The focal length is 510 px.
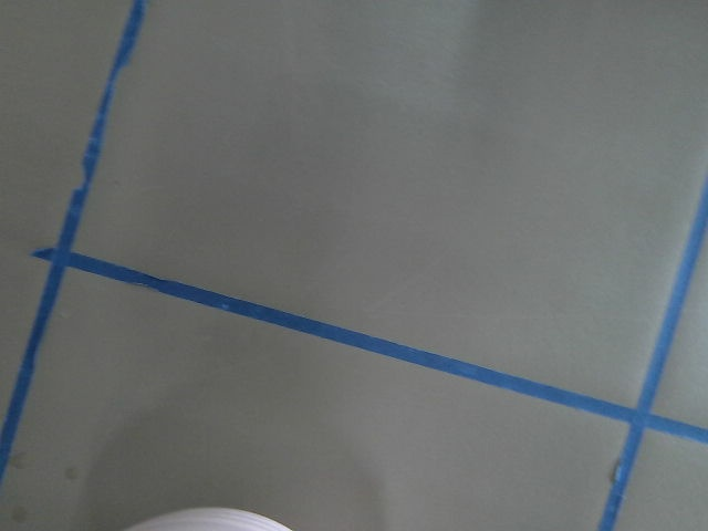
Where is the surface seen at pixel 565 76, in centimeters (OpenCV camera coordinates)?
(14.1, -12.5, 34.3)

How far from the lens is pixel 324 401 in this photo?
34.3 centimetres

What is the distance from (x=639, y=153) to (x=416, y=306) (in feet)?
0.60

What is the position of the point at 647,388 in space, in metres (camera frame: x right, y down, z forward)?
(0.199, 0.085, 0.347)

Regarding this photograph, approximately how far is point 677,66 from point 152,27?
13.91 inches

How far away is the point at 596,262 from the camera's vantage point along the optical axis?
0.34 metres

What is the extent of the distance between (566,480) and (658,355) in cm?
10.5

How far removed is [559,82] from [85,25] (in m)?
0.32

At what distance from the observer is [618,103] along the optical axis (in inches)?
13.53

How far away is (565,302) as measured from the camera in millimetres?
345

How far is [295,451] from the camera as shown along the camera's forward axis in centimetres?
34.3

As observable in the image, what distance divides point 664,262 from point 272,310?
0.874 feet

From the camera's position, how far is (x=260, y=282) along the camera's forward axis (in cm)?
34.2

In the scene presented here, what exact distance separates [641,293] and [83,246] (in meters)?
0.38

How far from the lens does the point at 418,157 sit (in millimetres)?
342

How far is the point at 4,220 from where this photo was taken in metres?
0.34

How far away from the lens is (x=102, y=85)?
0.34 meters

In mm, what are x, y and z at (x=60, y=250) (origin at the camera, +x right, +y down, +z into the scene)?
(-196, -9, 339)
